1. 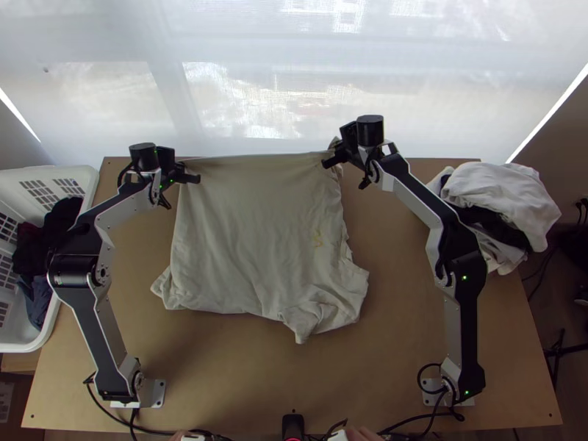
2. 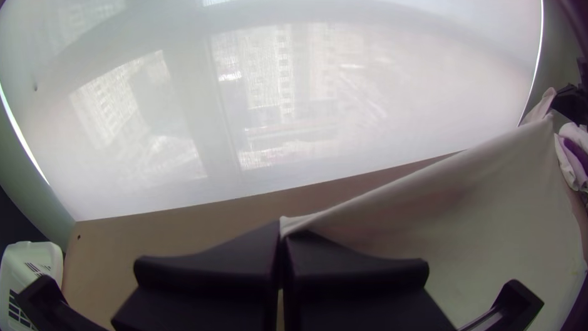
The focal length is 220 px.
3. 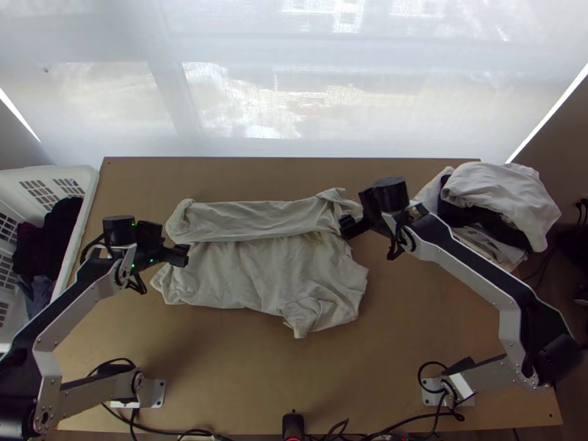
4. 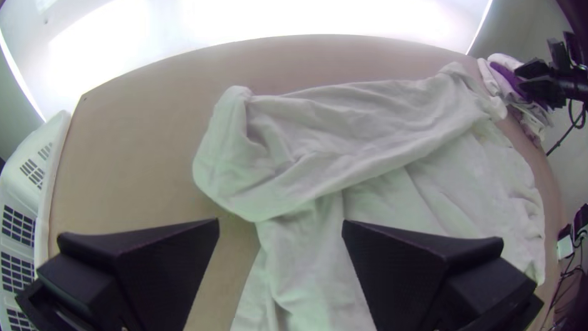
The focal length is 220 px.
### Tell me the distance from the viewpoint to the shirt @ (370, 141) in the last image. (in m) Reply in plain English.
Around 0.229 meters.

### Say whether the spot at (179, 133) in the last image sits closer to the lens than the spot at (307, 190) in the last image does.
No

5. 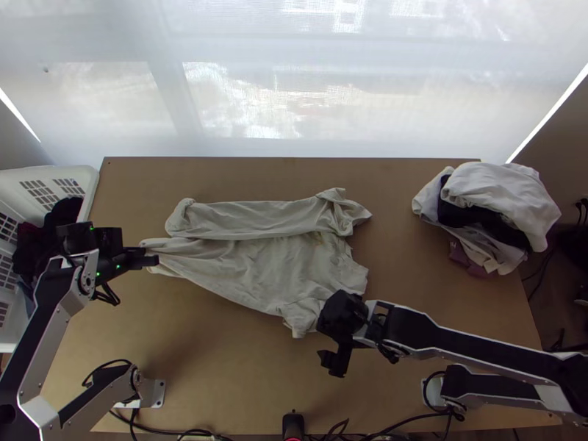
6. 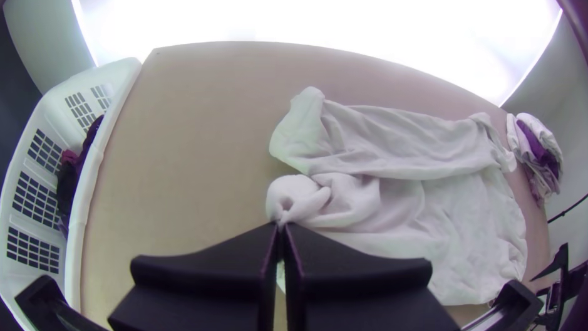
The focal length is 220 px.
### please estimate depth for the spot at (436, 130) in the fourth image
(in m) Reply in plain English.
It's 0.242 meters away.

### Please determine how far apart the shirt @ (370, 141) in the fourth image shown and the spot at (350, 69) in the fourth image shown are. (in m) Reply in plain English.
Approximately 0.142 meters.

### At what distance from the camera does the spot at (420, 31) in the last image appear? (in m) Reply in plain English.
Roughly 0.399 meters from the viewpoint.

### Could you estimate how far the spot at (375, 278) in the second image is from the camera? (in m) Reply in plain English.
It's roughly 0.038 meters from the lens.

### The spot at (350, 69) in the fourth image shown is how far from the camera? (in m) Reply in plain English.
Estimated at 0.303 meters.

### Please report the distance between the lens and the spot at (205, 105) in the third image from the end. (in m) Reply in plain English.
Its depth is about 0.236 meters.

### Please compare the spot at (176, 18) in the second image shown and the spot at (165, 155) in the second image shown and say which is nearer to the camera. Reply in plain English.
The nearer one is the spot at (176, 18) in the second image shown.

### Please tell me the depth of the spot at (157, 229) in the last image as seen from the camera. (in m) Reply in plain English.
It's about 0.188 meters away.

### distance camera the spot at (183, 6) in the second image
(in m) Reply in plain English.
Its depth is about 0.230 meters.

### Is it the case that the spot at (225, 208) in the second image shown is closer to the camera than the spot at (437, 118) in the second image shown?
Yes

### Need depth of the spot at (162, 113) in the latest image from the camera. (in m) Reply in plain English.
It's roughly 0.258 meters from the lens.

